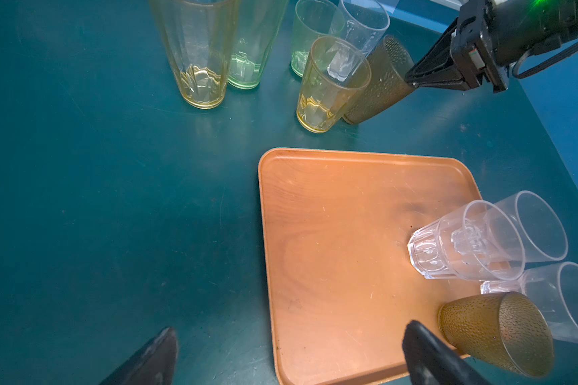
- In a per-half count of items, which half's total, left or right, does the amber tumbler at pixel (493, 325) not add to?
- left
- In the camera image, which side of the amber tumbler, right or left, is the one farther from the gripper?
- right
